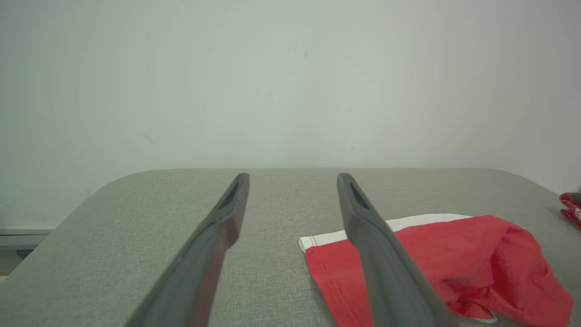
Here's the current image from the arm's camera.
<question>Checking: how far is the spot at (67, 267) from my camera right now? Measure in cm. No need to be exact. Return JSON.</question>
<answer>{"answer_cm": 24}</answer>
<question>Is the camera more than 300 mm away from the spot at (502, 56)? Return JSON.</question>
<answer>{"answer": true}</answer>
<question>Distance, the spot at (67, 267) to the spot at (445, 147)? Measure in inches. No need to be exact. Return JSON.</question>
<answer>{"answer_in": 36}</answer>
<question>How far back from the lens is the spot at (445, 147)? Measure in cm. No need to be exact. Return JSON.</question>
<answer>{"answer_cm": 71}</answer>
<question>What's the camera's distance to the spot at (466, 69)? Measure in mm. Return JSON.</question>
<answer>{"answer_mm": 605}</answer>
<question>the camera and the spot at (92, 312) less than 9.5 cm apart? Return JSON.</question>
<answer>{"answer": false}</answer>
